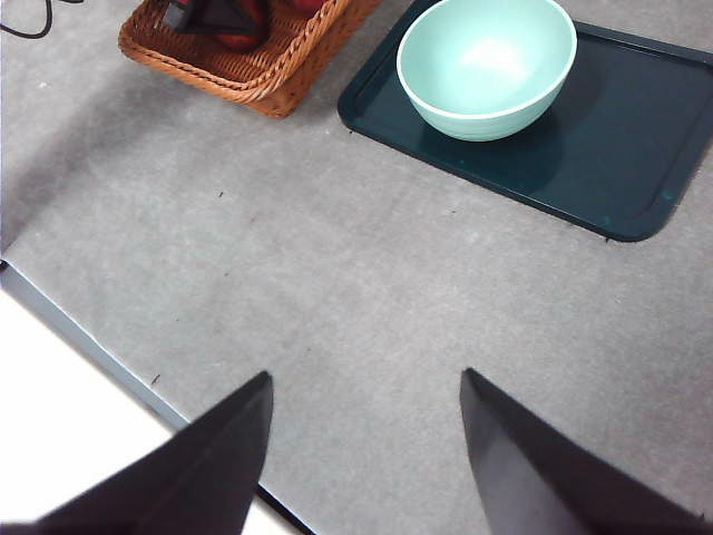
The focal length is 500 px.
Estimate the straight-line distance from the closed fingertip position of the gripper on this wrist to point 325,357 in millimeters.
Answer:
226

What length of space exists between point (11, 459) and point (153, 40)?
0.377m

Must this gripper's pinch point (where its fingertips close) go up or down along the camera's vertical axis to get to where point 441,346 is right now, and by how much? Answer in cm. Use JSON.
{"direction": "down", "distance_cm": 2.3}

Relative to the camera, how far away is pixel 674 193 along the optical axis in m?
0.326

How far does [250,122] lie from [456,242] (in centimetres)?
22.7

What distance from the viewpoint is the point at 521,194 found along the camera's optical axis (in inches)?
13.91

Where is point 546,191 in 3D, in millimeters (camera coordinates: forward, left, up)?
(352, -127, 52)

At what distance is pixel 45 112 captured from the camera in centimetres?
53.7

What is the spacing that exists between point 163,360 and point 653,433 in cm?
32.5

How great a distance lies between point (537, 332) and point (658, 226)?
10.3cm

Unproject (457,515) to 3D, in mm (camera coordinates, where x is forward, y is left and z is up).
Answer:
(287, -52, -142)

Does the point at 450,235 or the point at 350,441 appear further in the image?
the point at 450,235

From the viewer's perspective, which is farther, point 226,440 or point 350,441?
point 350,441

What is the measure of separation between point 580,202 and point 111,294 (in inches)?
14.42

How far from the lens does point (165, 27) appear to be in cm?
48.3

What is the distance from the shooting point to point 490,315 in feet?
1.081

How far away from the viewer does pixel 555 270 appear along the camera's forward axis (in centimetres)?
33.2

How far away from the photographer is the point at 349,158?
0.412 m

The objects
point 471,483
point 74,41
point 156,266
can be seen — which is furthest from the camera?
point 74,41

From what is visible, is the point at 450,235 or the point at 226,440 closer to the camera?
the point at 226,440

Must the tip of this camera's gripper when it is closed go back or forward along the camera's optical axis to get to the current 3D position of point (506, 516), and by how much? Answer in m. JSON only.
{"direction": "back", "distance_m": 0.029}

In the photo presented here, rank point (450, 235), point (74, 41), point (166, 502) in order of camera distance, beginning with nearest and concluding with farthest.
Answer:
point (166, 502), point (450, 235), point (74, 41)

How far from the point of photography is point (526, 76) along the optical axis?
384 mm

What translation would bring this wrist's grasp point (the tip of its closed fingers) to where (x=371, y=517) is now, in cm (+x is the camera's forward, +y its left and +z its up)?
(17.4, -0.3, -11.9)

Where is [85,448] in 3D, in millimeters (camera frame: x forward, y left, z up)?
(361, 200, -131)

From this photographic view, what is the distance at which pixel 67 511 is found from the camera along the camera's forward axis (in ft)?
0.227

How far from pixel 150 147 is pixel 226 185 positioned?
10.2 centimetres
